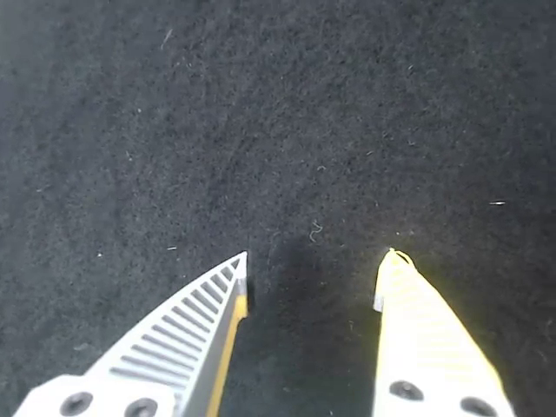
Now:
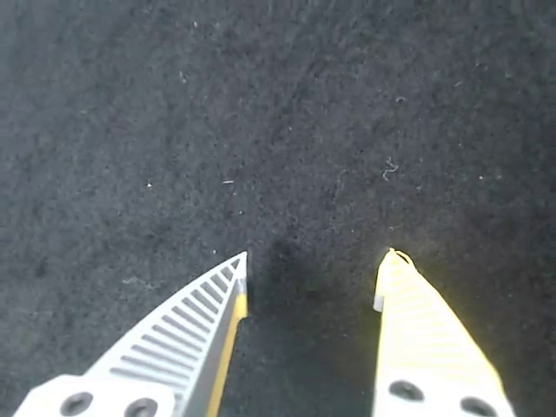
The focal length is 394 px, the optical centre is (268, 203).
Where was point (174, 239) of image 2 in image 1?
[122, 305]
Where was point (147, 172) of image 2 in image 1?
[96, 242]
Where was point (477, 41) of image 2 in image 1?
[382, 115]
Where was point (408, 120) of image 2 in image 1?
[329, 185]
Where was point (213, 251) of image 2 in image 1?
hidden
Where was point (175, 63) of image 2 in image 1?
[122, 144]
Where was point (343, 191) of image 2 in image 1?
[277, 251]
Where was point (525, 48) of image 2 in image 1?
[425, 119]
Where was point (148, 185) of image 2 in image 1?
[98, 255]
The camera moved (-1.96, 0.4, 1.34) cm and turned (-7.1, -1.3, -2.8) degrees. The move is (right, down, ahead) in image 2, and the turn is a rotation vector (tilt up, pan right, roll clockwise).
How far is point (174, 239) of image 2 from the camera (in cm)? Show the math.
Match in image 1: (122, 305)
Lens distortion: small
Corrected for the turn = (122, 305) rotated by (7.1, 1.3, 2.8) degrees = (132, 247)
Disparity in x = 132 - 174 = -42 px
Pixels from centre = 132 - 268 = -136 px
Depth = (focal length * move right - pixels from centre * move ahead) / disparity = (394 * (-1.96) - (-136) * 1.34) / (-42) = (-772.24 - (-182.24)) / (-42) = -590 / (-42) = 14.0 cm
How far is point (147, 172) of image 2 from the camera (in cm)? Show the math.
Match in image 1: (96, 242)
Lens distortion: small
Corrected for the turn = (96, 242) rotated by (7.1, 1.3, 2.8) degrees = (107, 185)
Disparity in x = 107 - 147 = -40 px
Pixels from centre = 107 - 268 = -161 px
Depth = (focal length * move right - pixels from centre * move ahead) / disparity = (394 * (-1.96) - (-161) * 1.34) / (-40) = (-772.24 - (-215.74)) / (-40) = -556.5 / (-40) = 13.9 cm
